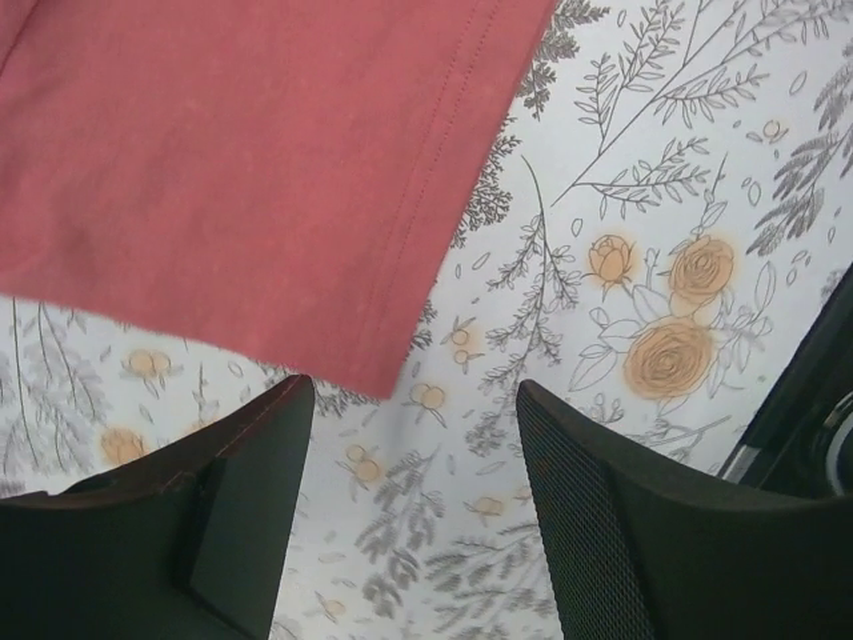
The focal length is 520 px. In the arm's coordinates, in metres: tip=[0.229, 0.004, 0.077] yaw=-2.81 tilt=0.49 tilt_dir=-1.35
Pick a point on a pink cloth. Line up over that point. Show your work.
Pink cloth: pixel (241, 176)
Spot straight below the gripper: (403, 307)
Offset right in the image ≈ -0.057 m
Offset up in the image ≈ 0.051 m
Image right, in the arm's axes = (cos(yaw), sin(yaw)) = (cos(-2.81), sin(-2.81)) = (-0.946, -0.326)
Image up, in the arm's axes = (-sin(yaw), cos(yaw)) = (0.326, -0.946)
Move = offset right × image right + offset up × image up = -0.057 × (-0.946, -0.326) + 0.051 × (0.326, -0.946) = (0.071, -0.030) m
New position = tip + move = (0.229, 0.004) + (0.071, -0.030) = (0.300, -0.026) m
Length of the move = √(0.071² + (-0.030)²) = 0.077 m
Lined up before the move (within 0.02 m)? 0.077 ≥ 0.02, so no
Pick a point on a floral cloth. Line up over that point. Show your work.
Floral cloth: pixel (649, 252)
Spot straight below the gripper: (403, 307)
Offset right in the image ≈ 0.098 m
Offset up in the image ≈ 0.021 m
Image right, in the arm's axes = (cos(yaw), sin(yaw)) = (cos(-2.81), sin(-2.81)) = (-0.946, -0.326)
Image up, in the arm's axes = (-sin(yaw), cos(yaw)) = (0.326, -0.946)
Move = offset right × image right + offset up × image up = 0.098 × (-0.946, -0.326) + 0.021 × (0.326, -0.946) = (-0.086, -0.052) m
New position = tip + move = (0.229, 0.004) + (-0.086, -0.052) = (0.143, -0.048) m
Length of the move = √((-0.086)² + (-0.052)²) = 0.100 m
Lined up before the move (within 0.02 m)? 0.100 ≥ 0.02, so no
